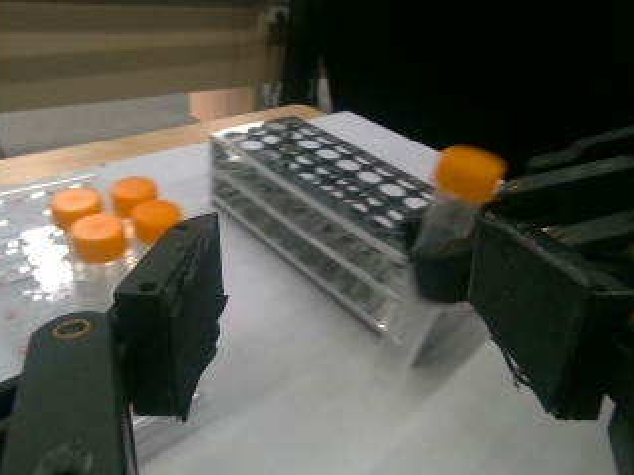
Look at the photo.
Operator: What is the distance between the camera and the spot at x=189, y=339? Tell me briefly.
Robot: From where the picture was taken, the spot at x=189, y=339 is about 7.9 centimetres away.
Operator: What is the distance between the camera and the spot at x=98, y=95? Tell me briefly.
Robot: From where the picture was taken, the spot at x=98, y=95 is about 146.4 centimetres away.
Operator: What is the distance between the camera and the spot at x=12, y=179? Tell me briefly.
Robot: From where the picture was taken, the spot at x=12, y=179 is about 42.8 centimetres away.
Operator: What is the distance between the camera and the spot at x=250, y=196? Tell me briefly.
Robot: From where the picture was taken, the spot at x=250, y=196 is about 36.0 centimetres away.
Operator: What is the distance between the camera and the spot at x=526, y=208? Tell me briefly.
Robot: From where the picture was taken, the spot at x=526, y=208 is about 17.1 centimetres away.
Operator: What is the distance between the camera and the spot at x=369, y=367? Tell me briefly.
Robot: From where the picture was taken, the spot at x=369, y=367 is about 28.2 centimetres away.
